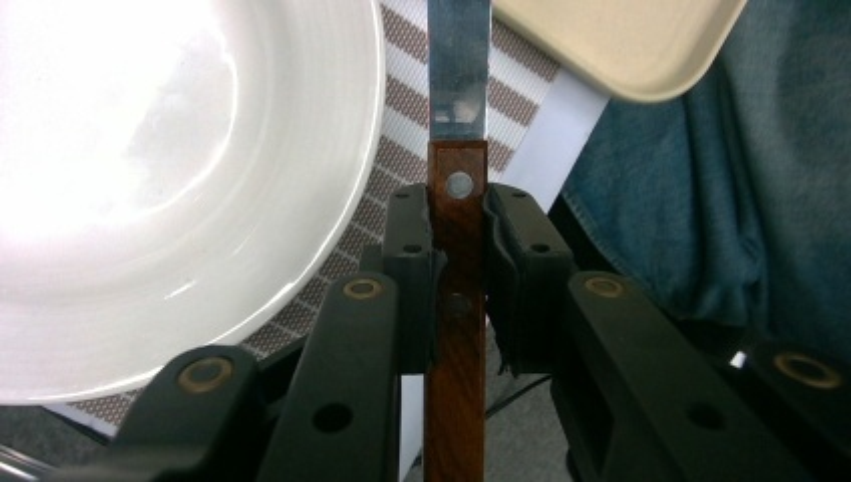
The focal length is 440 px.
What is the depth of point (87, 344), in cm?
13.9
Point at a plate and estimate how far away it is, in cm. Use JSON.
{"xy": [189, 113], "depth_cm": 16.0}
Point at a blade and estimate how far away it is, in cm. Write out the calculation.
Pixel: (464, 103)
Edges: (430, 70), (486, 70)
Size in the image = 486 - 430 = 56 px
Physical size ~ 1.3 cm
Depth = focal length * physical size / size in the image = 440 * 1.3 / 56 = 10.2 cm
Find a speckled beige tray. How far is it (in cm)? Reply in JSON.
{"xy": [639, 45], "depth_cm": 19.1}
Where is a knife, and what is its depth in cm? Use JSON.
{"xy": [456, 306], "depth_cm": 10.2}
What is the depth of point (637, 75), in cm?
19.2
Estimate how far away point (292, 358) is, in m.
0.072
